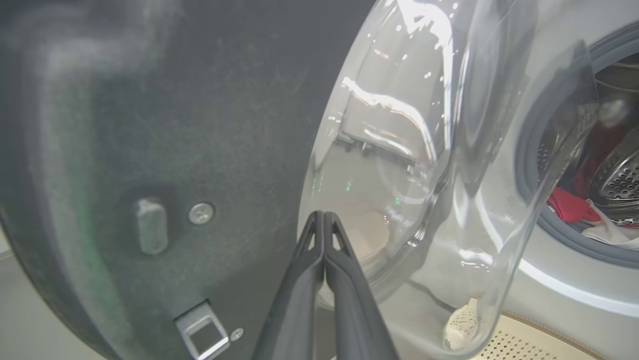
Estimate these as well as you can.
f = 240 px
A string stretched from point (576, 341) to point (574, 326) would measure three centimetres.
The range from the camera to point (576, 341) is thirty-nine centimetres.
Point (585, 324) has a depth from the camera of thirty-eight centimetres.
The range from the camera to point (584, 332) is thirty-eight centimetres.
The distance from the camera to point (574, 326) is thirty-nine centimetres.
